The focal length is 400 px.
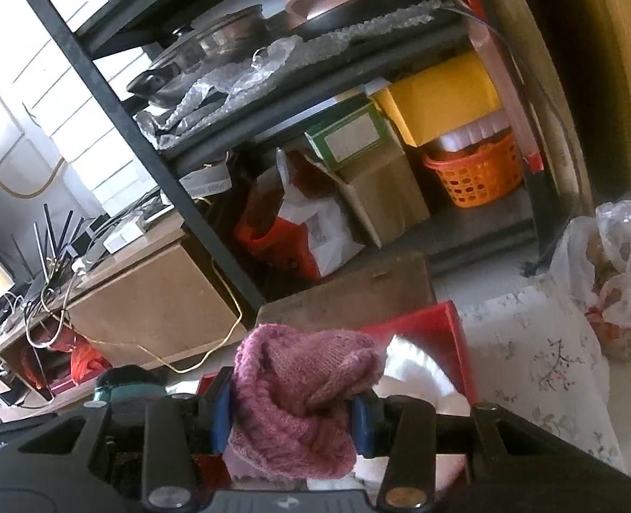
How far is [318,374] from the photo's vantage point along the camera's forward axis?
0.116 meters

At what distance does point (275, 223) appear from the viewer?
0.709 m

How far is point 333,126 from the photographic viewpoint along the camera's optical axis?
27.89 inches

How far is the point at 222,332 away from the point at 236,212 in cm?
24.9

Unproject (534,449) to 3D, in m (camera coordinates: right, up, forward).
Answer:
(0.046, -0.039, 0.068)

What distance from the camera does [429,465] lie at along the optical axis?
0.211 ft

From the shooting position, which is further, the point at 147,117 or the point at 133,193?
the point at 133,193

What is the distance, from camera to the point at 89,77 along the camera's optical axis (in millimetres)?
513

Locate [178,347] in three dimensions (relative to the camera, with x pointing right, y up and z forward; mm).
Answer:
(-308, -203, 852)

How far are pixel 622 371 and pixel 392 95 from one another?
57.1 centimetres

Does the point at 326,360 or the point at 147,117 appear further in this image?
the point at 147,117

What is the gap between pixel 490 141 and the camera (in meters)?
0.681

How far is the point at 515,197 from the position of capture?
707 mm

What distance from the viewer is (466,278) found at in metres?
0.715

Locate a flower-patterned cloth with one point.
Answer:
(549, 369)

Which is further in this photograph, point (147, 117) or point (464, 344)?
point (147, 117)

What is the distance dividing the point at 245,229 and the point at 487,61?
20.10 inches

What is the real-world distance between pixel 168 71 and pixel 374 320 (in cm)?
45.1
